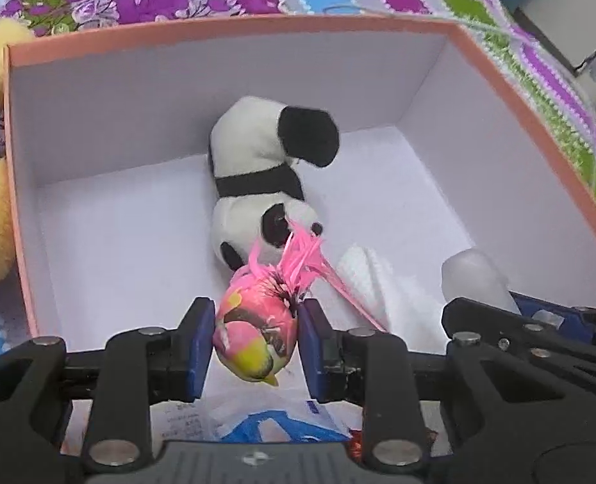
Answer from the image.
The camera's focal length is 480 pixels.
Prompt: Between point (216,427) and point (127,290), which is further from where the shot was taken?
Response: Point (127,290)

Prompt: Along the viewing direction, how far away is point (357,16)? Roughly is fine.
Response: ~11 inches

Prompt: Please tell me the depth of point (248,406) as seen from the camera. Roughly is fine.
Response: ~8 inches

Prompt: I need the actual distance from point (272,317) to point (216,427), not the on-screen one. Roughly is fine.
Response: ~3 inches

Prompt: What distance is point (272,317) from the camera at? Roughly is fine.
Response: ~6 inches

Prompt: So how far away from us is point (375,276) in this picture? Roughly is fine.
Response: ~11 inches

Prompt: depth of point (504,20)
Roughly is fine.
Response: ~24 inches

